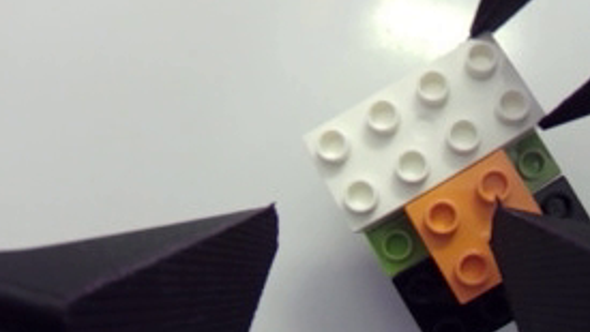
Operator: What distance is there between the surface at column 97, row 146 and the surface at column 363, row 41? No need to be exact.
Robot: around 5 in
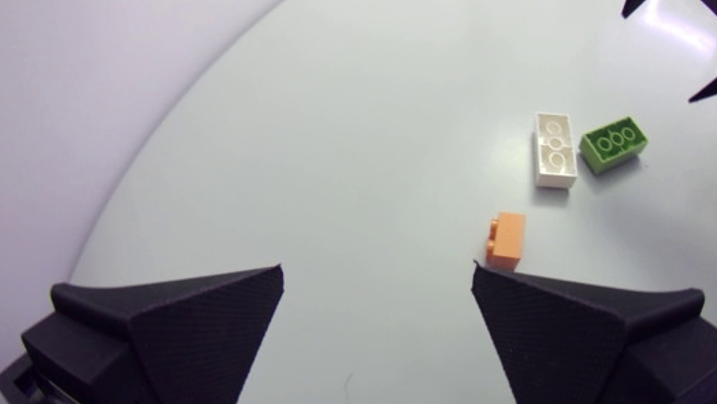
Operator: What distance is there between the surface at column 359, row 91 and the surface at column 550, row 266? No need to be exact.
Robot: around 10 in
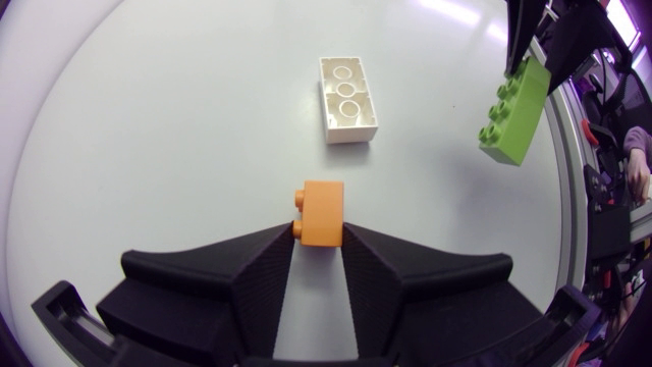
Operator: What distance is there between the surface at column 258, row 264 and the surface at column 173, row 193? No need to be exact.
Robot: around 5 in
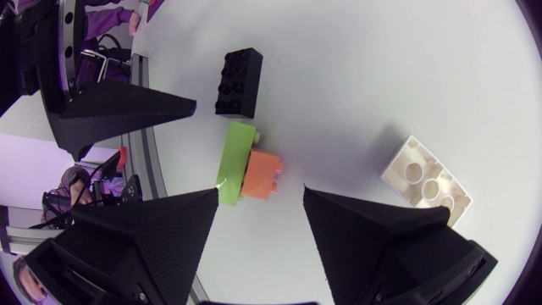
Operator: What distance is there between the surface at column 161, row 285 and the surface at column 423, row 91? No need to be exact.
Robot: around 7 in
